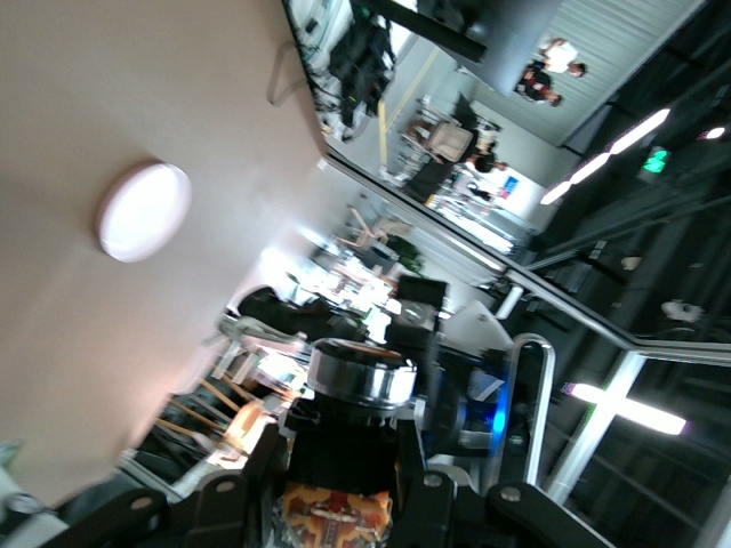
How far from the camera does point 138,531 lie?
0.328 ft

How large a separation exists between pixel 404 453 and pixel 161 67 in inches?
24.88

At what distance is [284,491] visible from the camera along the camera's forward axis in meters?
0.139

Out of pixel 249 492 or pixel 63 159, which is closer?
pixel 249 492

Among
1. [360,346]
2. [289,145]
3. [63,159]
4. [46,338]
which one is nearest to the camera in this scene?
[360,346]

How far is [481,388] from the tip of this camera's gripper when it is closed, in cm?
14.5

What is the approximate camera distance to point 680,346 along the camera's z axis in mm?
1078

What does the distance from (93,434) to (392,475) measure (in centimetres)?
102.6

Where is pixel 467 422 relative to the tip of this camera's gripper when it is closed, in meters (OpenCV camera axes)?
(0.073, 0.029, 0.115)

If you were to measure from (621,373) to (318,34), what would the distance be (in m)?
1.191

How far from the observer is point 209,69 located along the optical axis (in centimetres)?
67.0

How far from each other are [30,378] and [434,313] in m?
0.678

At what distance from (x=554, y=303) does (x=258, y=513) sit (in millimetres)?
1234

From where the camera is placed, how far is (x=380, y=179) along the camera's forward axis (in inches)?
51.62

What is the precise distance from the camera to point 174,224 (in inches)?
30.67

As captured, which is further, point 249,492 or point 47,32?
point 47,32

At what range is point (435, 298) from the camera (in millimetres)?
320

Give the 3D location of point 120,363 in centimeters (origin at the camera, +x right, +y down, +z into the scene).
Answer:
(-50.0, 17.1, 88.5)

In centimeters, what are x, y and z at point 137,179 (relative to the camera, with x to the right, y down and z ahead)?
(-33.5, -14.4, 63.7)

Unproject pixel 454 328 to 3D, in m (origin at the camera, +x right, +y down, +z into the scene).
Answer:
(0.062, 0.036, 0.322)

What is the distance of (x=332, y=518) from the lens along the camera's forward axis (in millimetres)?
136

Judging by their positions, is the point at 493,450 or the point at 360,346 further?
the point at 493,450

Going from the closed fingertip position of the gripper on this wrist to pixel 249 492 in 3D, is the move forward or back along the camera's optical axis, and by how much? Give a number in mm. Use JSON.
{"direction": "back", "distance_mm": 47}

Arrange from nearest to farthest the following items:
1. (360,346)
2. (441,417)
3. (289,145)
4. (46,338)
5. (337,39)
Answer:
(360,346), (441,417), (46,338), (337,39), (289,145)

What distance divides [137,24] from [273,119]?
41.8 centimetres

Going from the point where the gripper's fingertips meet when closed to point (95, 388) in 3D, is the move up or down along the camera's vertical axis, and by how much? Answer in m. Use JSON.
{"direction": "down", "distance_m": 0.150}

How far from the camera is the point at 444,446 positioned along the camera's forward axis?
10.42 inches
